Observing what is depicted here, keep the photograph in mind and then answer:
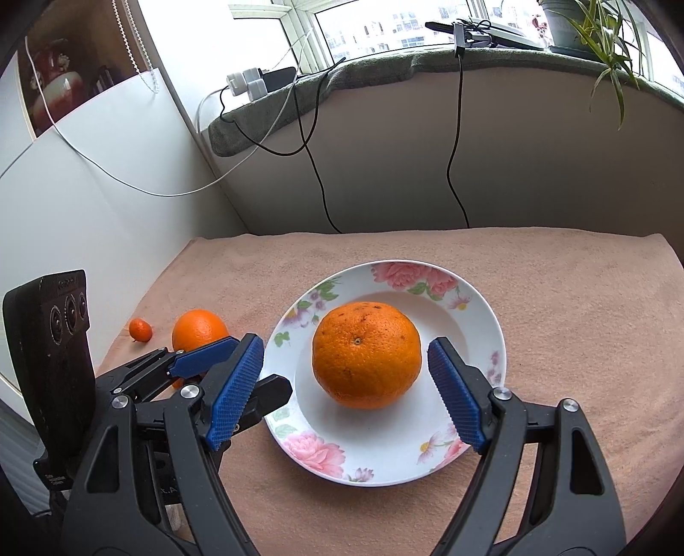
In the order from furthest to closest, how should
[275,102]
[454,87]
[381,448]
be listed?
[275,102]
[454,87]
[381,448]

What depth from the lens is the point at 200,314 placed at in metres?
0.24

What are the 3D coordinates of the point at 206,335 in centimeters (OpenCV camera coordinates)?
(-13.0, 6.2, 22.0)

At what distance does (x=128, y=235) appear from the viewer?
35.5 cm

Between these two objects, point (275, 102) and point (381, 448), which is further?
point (275, 102)

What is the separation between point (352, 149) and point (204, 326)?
1.060 feet

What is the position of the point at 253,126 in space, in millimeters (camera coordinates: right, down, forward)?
(-162, -258, 402)

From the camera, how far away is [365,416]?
0.17 metres

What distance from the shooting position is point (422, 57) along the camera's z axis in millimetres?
249

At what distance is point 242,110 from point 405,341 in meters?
0.46

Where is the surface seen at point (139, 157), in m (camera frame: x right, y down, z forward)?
(-0.386, -0.213, 0.350)

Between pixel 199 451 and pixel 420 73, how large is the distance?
0.40m

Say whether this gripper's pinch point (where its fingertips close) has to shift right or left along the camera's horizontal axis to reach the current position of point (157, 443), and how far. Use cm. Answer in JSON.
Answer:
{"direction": "left", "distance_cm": 6.4}

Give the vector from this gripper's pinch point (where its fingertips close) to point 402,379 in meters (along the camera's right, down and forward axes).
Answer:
(0.033, 0.027, 0.012)

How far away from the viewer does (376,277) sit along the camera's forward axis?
9.01 inches

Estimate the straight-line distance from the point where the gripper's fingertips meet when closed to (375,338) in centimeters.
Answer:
2.5

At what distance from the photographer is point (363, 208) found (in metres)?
0.46

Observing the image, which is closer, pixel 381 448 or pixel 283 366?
pixel 381 448

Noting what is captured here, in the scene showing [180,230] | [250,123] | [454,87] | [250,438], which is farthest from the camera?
[180,230]

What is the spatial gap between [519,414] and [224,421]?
0.287ft

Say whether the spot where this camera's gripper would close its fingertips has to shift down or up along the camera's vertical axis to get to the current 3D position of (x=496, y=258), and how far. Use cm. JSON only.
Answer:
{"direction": "up", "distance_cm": 4.8}

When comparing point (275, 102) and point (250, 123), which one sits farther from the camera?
point (250, 123)

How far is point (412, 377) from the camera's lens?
148 mm

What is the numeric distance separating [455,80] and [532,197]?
0.696 feet

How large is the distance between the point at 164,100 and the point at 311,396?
1.967ft

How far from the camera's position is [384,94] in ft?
1.00

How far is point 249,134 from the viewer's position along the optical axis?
0.42m
